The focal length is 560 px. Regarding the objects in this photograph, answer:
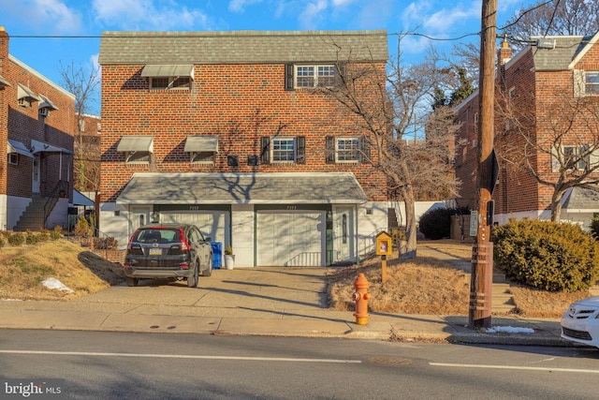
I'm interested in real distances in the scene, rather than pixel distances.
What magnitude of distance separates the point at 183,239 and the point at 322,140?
9097 mm

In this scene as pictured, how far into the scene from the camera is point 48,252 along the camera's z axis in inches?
605

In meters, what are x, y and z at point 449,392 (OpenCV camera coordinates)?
(1.73, 2.21, 6.38)

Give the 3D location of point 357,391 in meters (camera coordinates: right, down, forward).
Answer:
(0.67, 2.18, 6.35)

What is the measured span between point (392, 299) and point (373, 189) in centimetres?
937

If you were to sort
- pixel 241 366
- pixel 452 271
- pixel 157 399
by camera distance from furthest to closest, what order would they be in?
pixel 452 271 > pixel 241 366 > pixel 157 399

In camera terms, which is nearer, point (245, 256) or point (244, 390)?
point (244, 390)

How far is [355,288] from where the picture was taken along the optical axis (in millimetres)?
10883

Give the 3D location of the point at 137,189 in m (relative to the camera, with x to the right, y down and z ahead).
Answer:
(-6.11, -0.39, 20.89)

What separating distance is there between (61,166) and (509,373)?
2818 cm

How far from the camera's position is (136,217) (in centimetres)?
2150

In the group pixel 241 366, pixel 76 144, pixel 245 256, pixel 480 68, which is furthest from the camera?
pixel 76 144

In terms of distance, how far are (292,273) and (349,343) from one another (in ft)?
31.9

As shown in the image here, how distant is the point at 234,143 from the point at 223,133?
61cm

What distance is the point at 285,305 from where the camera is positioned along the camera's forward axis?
42.2 feet

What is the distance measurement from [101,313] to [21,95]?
700 inches

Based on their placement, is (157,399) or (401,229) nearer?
(157,399)

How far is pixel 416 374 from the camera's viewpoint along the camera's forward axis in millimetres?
7270

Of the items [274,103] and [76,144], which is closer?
[274,103]

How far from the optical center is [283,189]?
20922 millimetres

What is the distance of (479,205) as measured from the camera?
34.8ft

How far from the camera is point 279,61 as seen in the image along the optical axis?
2212 centimetres

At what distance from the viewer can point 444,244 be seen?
23.3 metres
